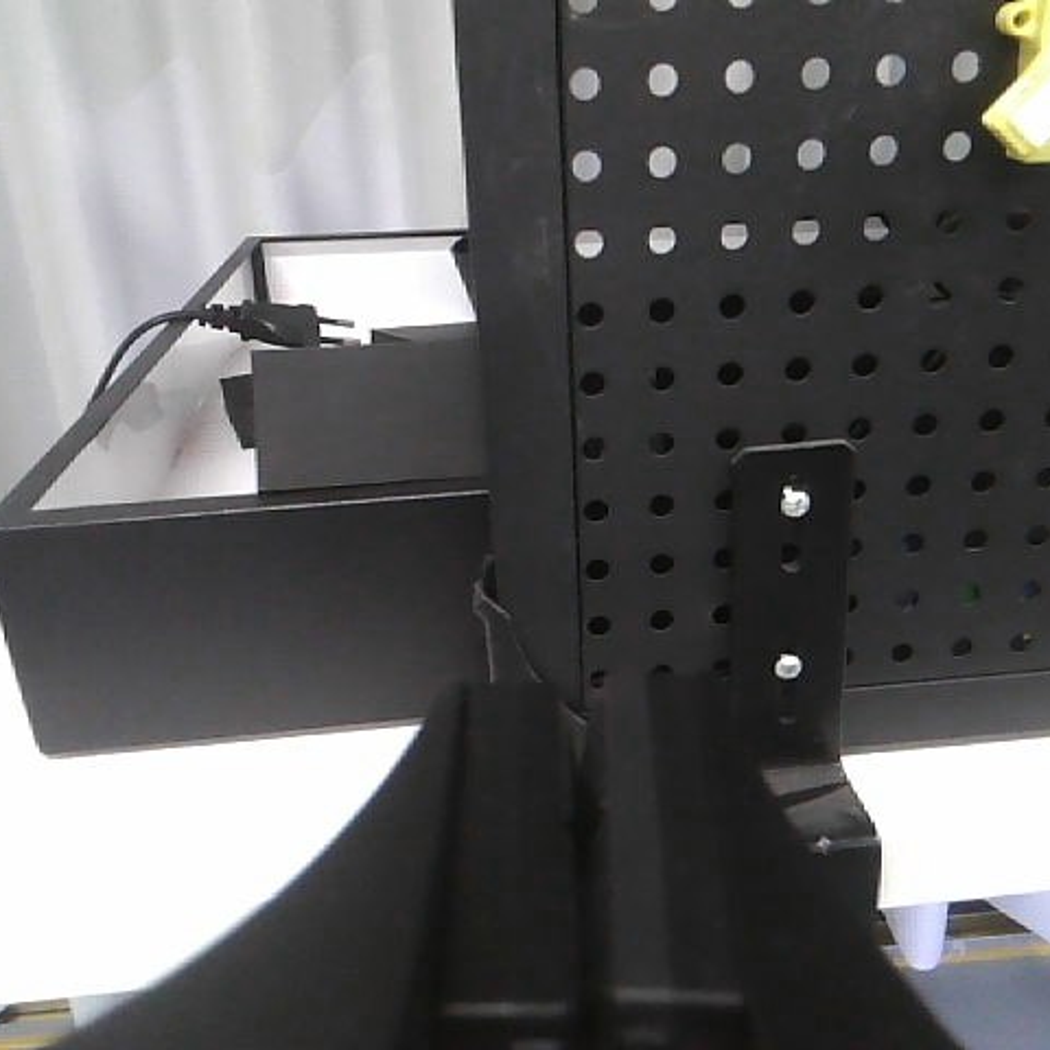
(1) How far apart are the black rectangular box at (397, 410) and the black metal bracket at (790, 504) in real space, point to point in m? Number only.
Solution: 0.111
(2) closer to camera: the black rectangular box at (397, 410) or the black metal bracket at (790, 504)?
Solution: black metal bracket
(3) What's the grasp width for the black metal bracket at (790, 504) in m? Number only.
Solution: 0.028
